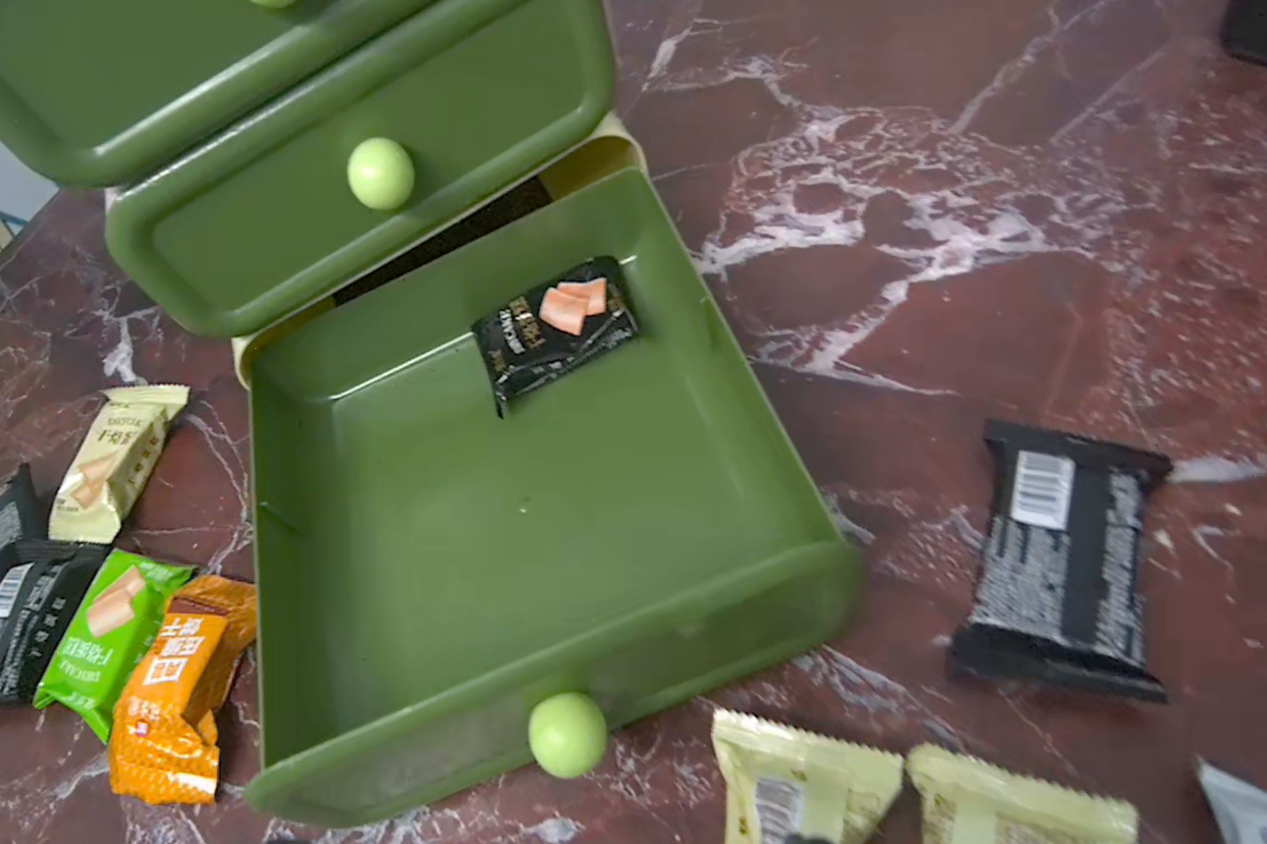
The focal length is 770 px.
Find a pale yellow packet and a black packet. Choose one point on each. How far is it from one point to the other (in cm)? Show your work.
Pale yellow packet: at (806, 782), depth ~ 22.7 cm
Black packet: at (1058, 611), depth ~ 23.3 cm
Difference across the image ~ 9.1 cm
Depth difference = 23.3 - 22.7 = 0.6 cm
Distance = sqrt(difference across the image**2 + depth difference**2) = sqrt(9.1**2 + 0.6**2) = 9.1 cm
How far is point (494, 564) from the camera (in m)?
0.315
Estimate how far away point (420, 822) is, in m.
0.277
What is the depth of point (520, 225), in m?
0.343
